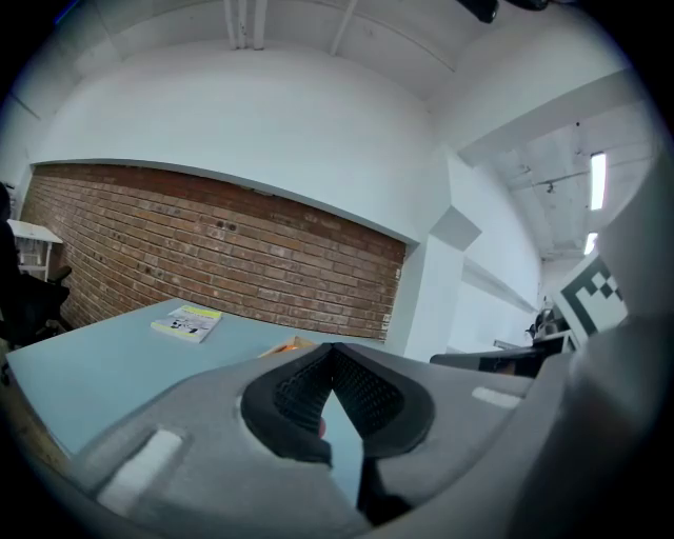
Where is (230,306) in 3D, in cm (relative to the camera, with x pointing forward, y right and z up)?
(72.8, -54.2, -20.9)

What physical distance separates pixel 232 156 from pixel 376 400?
0.97m

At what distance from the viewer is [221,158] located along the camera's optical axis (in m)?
0.59

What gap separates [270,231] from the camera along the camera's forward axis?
2.628 ft

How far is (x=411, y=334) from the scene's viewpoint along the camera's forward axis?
2.731ft

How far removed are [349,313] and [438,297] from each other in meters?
0.58

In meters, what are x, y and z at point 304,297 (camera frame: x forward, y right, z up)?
(0.850, -0.162, -0.167)

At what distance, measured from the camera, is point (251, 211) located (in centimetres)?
77.0

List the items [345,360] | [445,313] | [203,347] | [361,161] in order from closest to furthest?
[345,360], [203,347], [361,161], [445,313]

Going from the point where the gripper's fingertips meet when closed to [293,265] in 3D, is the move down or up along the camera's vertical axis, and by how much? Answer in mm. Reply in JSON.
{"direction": "up", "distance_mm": 59}

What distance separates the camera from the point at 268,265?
2.609 ft

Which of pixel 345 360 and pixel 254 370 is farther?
pixel 345 360

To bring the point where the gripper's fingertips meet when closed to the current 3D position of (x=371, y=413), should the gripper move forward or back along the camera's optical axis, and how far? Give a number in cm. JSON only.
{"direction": "back", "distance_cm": 4.5}

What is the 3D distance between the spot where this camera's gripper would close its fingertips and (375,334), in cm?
98.9

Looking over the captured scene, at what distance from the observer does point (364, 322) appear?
95.8cm

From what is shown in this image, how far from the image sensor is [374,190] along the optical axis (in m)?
0.84

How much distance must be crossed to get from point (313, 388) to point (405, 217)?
3.330ft

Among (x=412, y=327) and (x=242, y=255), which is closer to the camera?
(x=242, y=255)

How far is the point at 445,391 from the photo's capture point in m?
0.04

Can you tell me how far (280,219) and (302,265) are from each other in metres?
0.28

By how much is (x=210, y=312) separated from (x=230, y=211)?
20.56 inches

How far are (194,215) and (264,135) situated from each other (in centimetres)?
57.0

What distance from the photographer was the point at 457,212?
2.527 ft

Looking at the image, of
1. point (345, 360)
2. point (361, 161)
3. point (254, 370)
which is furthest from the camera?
point (361, 161)

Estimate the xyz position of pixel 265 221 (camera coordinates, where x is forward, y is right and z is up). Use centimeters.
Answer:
(79.4, -36.6, 24.2)

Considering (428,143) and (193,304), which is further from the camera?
(428,143)

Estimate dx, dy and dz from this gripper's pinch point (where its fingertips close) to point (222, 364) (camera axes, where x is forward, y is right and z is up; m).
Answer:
(0.240, -0.321, -0.222)
